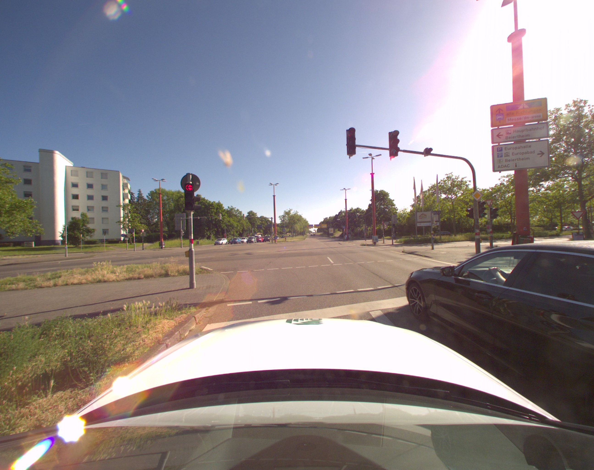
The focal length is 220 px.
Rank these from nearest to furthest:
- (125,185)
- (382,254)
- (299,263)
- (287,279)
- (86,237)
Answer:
1. (287,279)
2. (299,263)
3. (382,254)
4. (86,237)
5. (125,185)

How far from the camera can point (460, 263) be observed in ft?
10.1

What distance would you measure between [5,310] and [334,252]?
1718cm

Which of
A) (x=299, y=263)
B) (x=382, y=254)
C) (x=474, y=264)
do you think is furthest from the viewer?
(x=382, y=254)

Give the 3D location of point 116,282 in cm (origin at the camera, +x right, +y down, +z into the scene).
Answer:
(-703, 182, 846)

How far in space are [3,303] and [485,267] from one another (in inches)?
422

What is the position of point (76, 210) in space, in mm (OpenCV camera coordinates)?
(-56091, -5671, 55426)

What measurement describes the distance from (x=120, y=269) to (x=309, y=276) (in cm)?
817

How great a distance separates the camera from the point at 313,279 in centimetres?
782

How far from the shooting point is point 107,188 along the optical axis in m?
55.8

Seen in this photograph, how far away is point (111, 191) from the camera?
5626cm

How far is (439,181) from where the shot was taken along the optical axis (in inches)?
1324

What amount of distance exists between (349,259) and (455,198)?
31.2m

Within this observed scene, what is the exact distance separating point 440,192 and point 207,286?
40.9 meters

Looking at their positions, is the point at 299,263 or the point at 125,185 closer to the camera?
the point at 299,263

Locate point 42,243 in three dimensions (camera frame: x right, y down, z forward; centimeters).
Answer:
(-5476, 202, 4712)

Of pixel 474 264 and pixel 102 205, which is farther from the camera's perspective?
pixel 102 205

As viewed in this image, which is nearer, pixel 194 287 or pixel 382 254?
pixel 194 287

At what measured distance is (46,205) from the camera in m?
47.4

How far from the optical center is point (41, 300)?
6.04 meters

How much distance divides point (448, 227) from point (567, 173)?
49343 millimetres

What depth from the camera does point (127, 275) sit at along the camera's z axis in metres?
9.00

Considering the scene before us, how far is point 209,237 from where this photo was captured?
224ft
